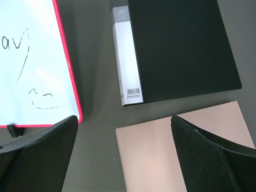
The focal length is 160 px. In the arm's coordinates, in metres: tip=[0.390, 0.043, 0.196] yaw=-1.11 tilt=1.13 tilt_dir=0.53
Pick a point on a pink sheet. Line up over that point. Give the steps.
Pink sheet: at (154, 154)
Going straight down, the gripper lands at: (137, 128)
Error right in the image ≈ 0.031 m
Error up in the image ≈ -0.049 m
Image right, in the arm's axes = (cos(yaw), sin(yaw)) = (cos(-1.11), sin(-1.11)) = (0.445, -0.896)
Image up, in the arm's axes = (-sin(yaw), cos(yaw)) = (0.896, 0.445)
Move = error right * image right + error up * image up = 0.031 * (0.445, -0.896) + (-0.049) * (0.896, 0.445) = (-0.030, -0.050) m
Target = tip + move = (0.390, 0.043) + (-0.030, -0.050) = (0.360, -0.007) m
Distance to move = sqrt((-0.030)^2 + (-0.050)^2) = 0.058 m
Lined up before moving (within 0.02 m)? 0.058 >= 0.02, so no
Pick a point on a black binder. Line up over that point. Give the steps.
Black binder: at (180, 44)
Going straight down, the gripper lands at: (137, 128)
Error right in the image ≈ 0.097 m
Error up in the image ≈ 0.176 m
Image right, in the arm's axes = (cos(yaw), sin(yaw)) = (cos(-1.11), sin(-1.11)) = (0.445, -0.896)
Image up, in the arm's axes = (-sin(yaw), cos(yaw)) = (0.896, 0.445)
Move = error right * image right + error up * image up = 0.097 * (0.445, -0.896) + 0.176 * (0.896, 0.445) = (0.201, -0.009) m
Target = tip + move = (0.390, 0.043) + (0.201, -0.009) = (0.591, 0.034) m
Distance to move = sqrt(0.201^2 + (-0.009)^2) = 0.201 m
Lined up before moving (within 0.02 m)? 0.201 >= 0.02, so no
